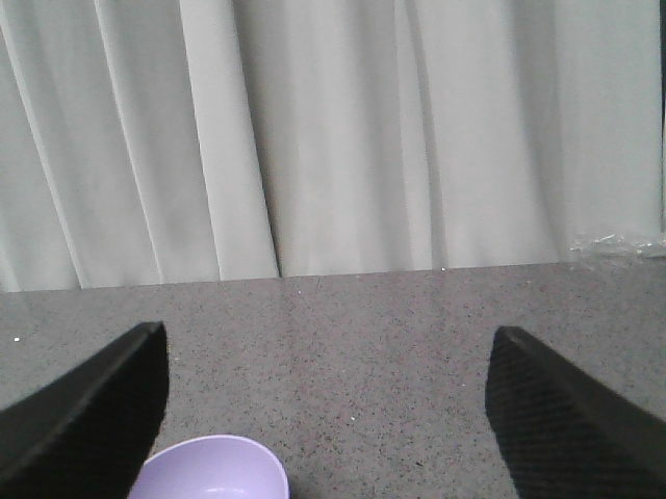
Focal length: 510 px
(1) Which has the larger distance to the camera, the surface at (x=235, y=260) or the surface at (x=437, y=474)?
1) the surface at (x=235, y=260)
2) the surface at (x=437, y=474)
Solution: 1
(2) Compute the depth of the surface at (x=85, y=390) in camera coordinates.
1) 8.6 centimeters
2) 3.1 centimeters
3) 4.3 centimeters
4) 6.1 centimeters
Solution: 1
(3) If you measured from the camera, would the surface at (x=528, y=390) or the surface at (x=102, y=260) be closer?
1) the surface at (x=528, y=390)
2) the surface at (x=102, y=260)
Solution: 1
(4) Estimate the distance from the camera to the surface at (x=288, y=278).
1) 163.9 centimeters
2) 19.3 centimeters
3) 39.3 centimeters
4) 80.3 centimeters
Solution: 4
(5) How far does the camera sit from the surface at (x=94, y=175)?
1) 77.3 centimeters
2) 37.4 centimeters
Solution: 1
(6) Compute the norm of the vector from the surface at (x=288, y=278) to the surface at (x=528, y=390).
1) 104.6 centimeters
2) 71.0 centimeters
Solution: 2
